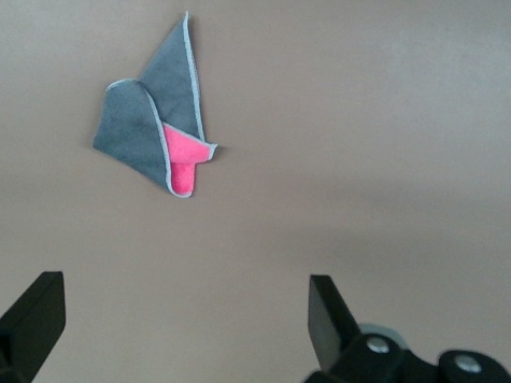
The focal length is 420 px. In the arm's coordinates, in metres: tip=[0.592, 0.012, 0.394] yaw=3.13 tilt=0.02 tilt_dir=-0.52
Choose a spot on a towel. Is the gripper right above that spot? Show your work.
Towel: at (152, 124)
Going straight down, the gripper lands at: (212, 147)
Gap right in the image ≈ -0.077 m
Gap up in the image ≈ 0.030 m
Image right, in the arm's axes = (cos(yaw), sin(yaw)) = (cos(3.13), sin(3.13)) = (-1.000, 0.012)
Image up, in the arm's axes = (-sin(yaw), cos(yaw)) = (-0.012, -1.000)
Move = gap right × image right + gap up × image up = -0.077 × (-1.000, 0.012) + 0.030 × (-0.012, -1.000) = (0.077, -0.031) m
Target = tip + move = (0.592, 0.012) + (0.077, -0.031) = (0.669, -0.019) m
Length of the move = √(0.077² + (-0.031)²) = 0.083 m
Lined up (within 0.02 m)? 0.083 ≥ 0.02, so no
